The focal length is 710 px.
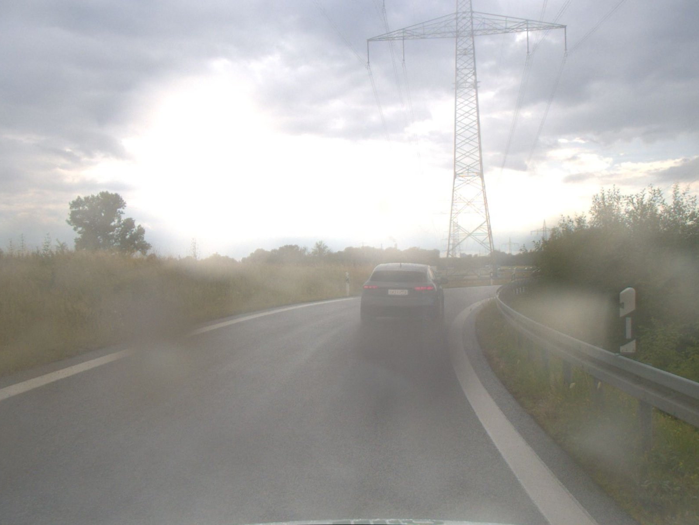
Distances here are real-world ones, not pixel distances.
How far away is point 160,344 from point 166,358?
1.63 m

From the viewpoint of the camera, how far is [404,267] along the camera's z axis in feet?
47.4

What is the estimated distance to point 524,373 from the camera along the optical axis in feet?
29.6

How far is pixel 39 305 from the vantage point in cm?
1749

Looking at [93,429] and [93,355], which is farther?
[93,355]

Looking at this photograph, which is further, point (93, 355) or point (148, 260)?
point (148, 260)

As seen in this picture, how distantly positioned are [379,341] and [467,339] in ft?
5.99

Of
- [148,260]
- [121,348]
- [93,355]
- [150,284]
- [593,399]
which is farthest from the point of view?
[148,260]

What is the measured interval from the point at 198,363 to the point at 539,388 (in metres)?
4.80

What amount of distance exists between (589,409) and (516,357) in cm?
286

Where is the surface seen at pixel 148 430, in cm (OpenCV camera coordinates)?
(-180, 143, 632)

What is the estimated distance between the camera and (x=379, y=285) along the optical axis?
47.6ft

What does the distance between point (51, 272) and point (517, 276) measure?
18.3 m

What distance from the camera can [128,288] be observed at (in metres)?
24.7

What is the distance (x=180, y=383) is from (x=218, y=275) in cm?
2261

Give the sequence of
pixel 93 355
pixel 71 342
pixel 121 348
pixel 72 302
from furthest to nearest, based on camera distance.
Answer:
pixel 72 302 > pixel 71 342 > pixel 121 348 > pixel 93 355

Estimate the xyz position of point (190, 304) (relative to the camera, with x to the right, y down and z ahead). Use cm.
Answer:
(-574, 144, 2549)

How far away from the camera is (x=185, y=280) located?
1119 inches

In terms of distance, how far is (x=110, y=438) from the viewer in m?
6.09

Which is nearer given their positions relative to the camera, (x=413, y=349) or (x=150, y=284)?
(x=413, y=349)

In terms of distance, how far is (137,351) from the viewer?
1141 centimetres

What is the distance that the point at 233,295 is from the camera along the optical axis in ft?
100

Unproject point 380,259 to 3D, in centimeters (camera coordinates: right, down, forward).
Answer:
(64, -6, 1448)
